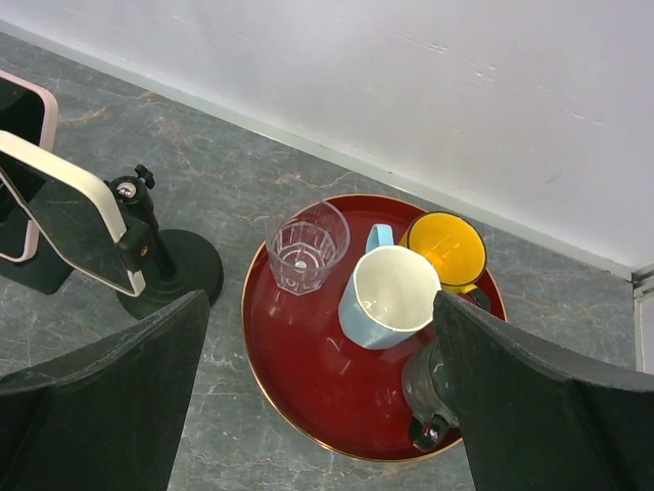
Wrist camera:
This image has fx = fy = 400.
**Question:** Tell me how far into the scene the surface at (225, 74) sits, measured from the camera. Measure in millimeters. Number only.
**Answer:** 536

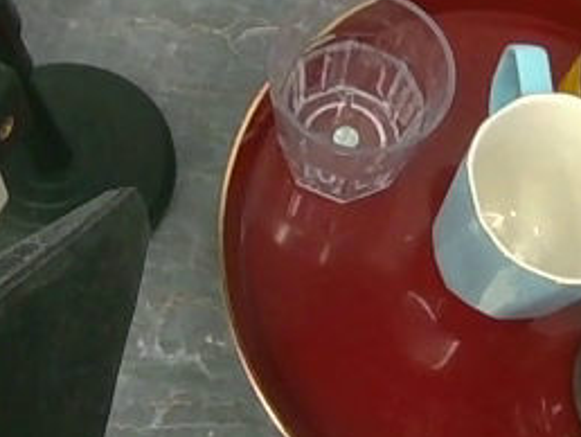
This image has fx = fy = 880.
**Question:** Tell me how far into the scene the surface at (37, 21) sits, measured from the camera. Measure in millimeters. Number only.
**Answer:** 485

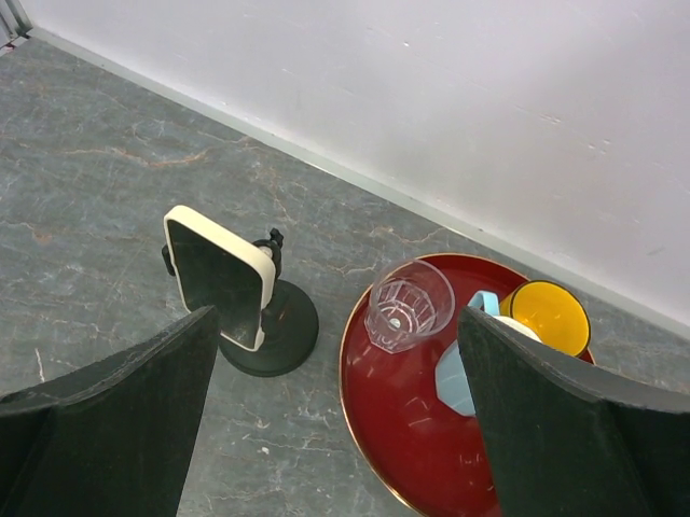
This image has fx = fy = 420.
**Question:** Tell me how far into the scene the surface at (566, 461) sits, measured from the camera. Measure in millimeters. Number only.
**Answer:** 78

